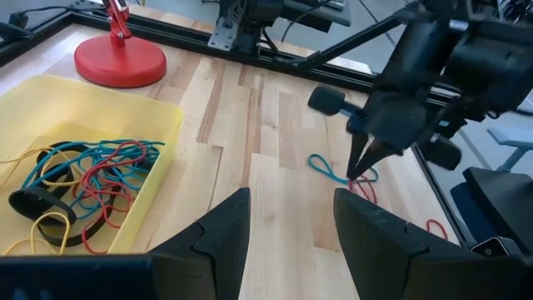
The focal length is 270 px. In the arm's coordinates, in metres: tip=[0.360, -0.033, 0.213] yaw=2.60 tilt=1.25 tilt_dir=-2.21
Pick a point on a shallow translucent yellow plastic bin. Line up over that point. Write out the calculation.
Shallow translucent yellow plastic bin: pixel (56, 109)
Going straight down, the gripper lands: below the picture
Error right in the picture ≈ -0.261 m
Error up in the picture ≈ 0.243 m
Picture right, in the arm's axes = (cos(yaw), sin(yaw)) = (cos(2.60), sin(2.60)) = (-0.857, 0.516)
Picture up, in the arm's axes = (-sin(yaw), cos(yaw)) = (-0.516, -0.857)
Move = error right × picture right + error up × picture up = -0.261 × (-0.857, 0.516) + 0.243 × (-0.516, -0.857) = (0.098, -0.343) m
New position = tip + move = (0.360, -0.033) + (0.098, -0.343) = (0.458, -0.376) m
Length of the move = √(0.098² + (-0.343)²) = 0.357 m
Lined up before moving (within 0.02 m)? 0.357 ≥ 0.02, so no
